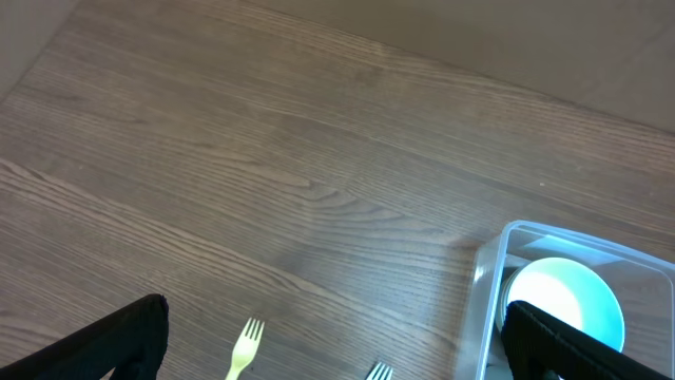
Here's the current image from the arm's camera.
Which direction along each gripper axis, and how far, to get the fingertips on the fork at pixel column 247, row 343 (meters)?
0.107 meters to the left, then 0.263 meters down, then 0.208 meters forward

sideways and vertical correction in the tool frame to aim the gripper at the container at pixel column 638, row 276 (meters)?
0.321 meters to the right, then 0.170 meters down

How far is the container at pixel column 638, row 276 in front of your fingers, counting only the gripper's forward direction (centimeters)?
21.7 centimeters

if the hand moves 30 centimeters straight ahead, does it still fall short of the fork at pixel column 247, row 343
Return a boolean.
false

